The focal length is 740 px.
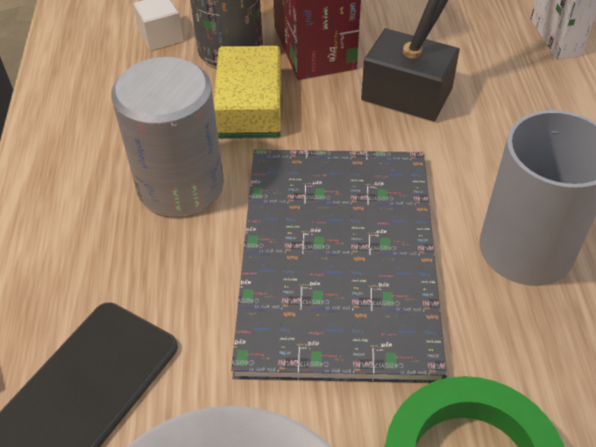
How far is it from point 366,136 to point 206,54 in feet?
0.598

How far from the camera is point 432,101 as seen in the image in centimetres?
66.9

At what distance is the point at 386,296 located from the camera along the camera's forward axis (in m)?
0.548

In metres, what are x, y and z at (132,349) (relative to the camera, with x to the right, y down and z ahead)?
(-0.117, 0.089, 0.527)

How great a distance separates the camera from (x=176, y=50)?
0.761 meters

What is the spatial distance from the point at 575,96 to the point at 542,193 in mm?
257

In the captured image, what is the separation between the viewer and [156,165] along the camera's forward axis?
0.567 m

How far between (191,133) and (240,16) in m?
0.190

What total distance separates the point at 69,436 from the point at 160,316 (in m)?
0.108

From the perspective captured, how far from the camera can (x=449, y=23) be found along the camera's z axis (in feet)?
2.576

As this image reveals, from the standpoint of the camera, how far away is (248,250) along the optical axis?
0.578 m

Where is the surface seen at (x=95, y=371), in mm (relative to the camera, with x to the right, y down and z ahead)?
(-140, 102, 516)

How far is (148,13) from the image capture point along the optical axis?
740 millimetres

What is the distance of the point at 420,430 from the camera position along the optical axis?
1.545ft

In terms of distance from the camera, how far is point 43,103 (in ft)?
2.330

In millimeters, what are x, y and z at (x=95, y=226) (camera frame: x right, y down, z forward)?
(-166, 3, 611)

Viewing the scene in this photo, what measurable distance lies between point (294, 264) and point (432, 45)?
0.256 m
